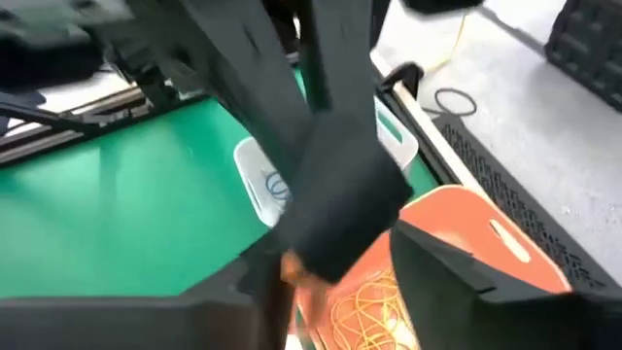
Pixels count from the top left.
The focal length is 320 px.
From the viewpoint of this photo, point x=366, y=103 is 2.9in away.
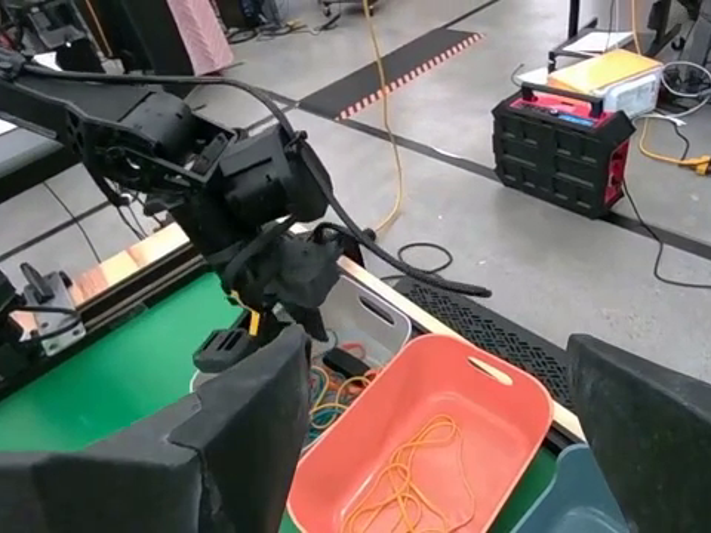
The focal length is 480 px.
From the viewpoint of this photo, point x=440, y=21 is 157.1in away.
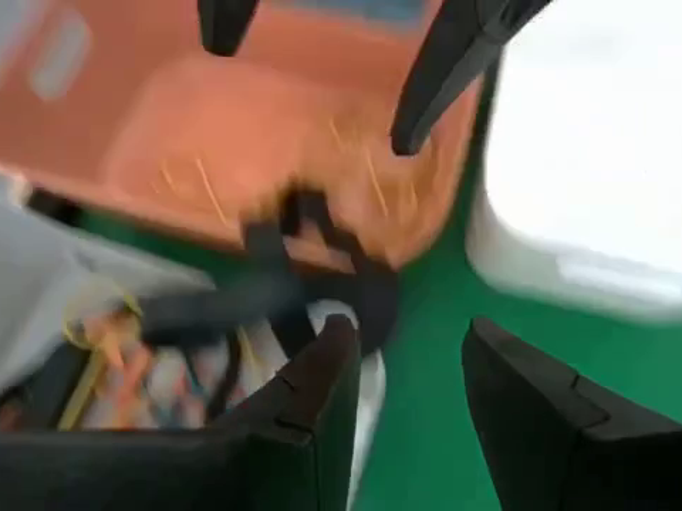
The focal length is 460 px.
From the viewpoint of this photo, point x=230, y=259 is 10.0in away.
